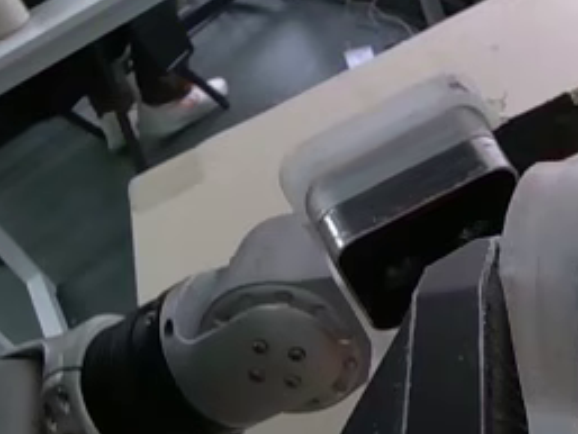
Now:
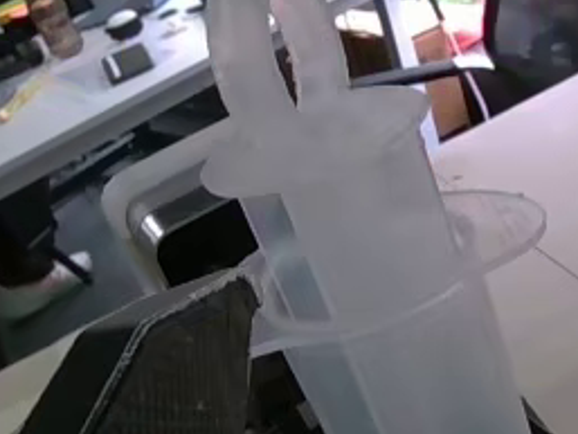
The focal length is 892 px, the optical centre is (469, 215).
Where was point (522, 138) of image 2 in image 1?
out of view
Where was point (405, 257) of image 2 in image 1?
moved
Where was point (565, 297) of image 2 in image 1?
out of view
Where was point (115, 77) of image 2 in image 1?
out of view
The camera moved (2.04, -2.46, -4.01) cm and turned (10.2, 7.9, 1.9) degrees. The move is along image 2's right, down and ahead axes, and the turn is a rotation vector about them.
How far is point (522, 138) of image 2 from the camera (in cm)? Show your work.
Same point in image 1: out of view, so can't triangulate
Depth by eye ≈ 75.3 cm
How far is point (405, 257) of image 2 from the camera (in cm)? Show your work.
Same point in image 1: it moved, so can't triangulate
Depth by eye ≈ 14.9 cm
